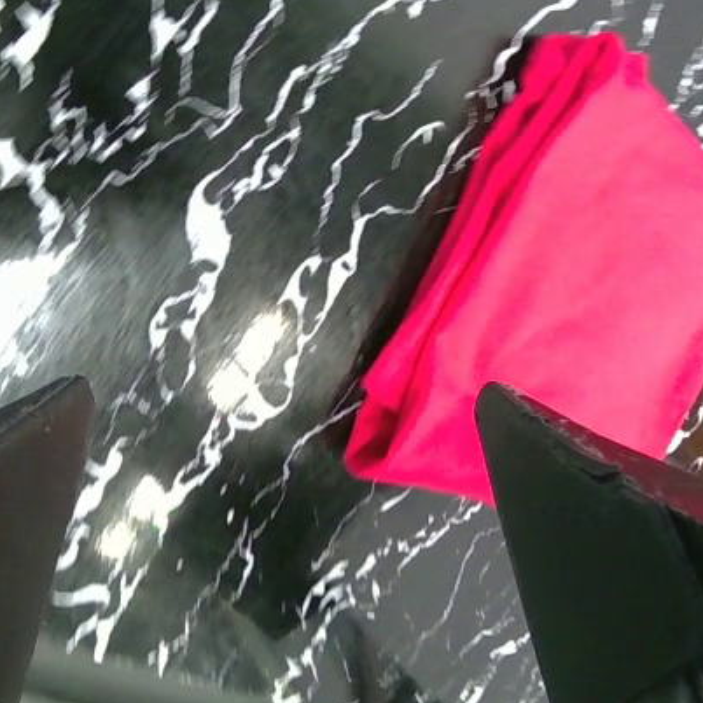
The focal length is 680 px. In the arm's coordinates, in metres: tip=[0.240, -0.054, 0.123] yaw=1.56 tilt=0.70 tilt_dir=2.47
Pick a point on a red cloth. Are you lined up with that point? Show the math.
Red cloth: at (607, 259)
Going straight down, the gripper lands at: (140, 268)
Offset right in the picture ≈ 0.215 m
Offset up in the picture ≈ -0.013 m
Picture right, in the arm's axes = (cos(yaw), sin(yaw)) = (cos(1.56), sin(1.56)) = (0.011, 1.000)
Picture up, in the arm's axes = (-sin(yaw), cos(yaw)) = (-1.000, 0.011)
Move = offset right × picture right + offset up × picture up = 0.215 × (0.011, 1.000) + (-0.013) × (-1.000, 0.011) = (0.015, 0.215) m
New position = tip + move = (0.240, -0.054) + (0.015, 0.215) = (0.255, 0.161) m
Length of the move = √(0.015² + 0.215²) = 0.216 m
Lined up (within 0.02 m)? 0.216 ≥ 0.02, so no
